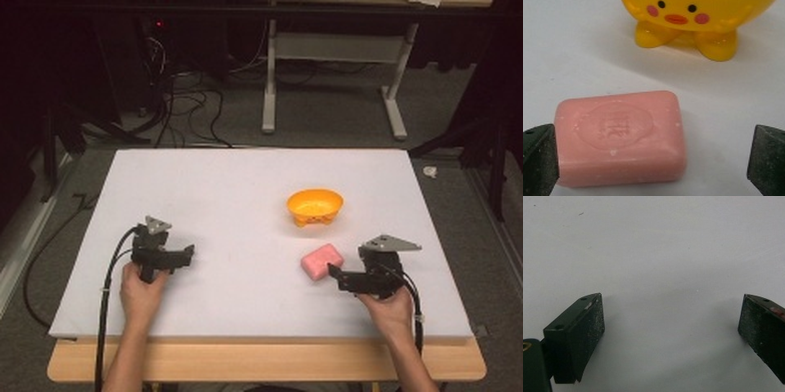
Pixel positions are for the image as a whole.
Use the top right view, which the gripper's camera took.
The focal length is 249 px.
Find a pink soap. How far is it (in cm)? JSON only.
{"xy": [621, 139], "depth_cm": 13.5}
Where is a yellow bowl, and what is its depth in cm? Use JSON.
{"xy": [694, 18], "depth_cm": 16.8}
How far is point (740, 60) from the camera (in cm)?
19.7
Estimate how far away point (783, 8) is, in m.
0.229
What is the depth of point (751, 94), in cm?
17.7
